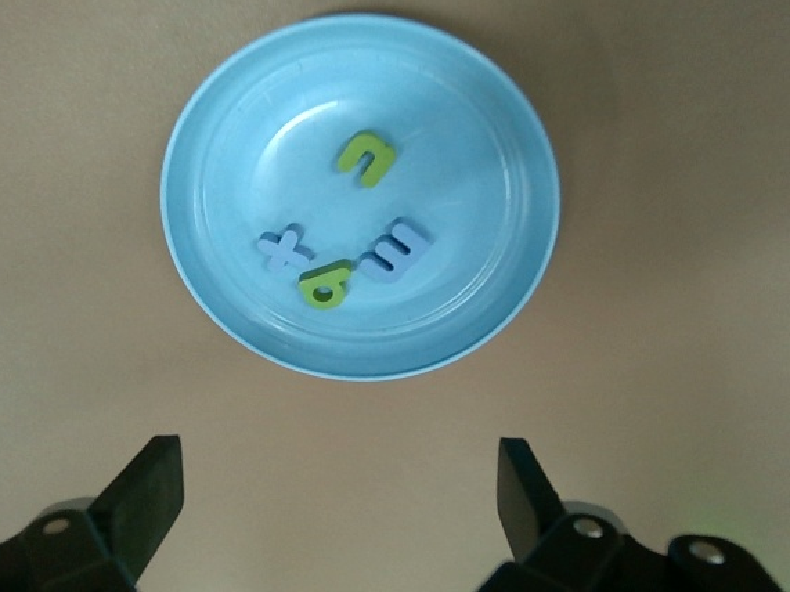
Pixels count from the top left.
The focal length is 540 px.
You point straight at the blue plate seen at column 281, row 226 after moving four centimetres to the left and seven centimetres up.
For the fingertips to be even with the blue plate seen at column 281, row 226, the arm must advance fourteen centimetres.
